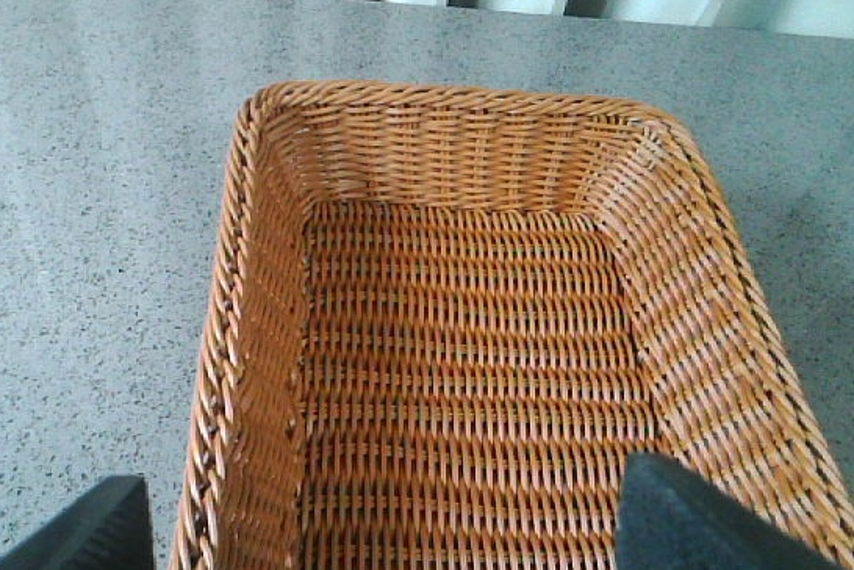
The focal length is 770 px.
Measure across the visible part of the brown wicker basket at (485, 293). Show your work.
True span ≈ 23.9 cm
Opposite edges: (194, 404), (806, 404)
Span in pixels = 806 − 194 = 612 px
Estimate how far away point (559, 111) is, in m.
0.413
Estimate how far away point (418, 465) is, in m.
0.336
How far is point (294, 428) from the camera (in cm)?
33.9
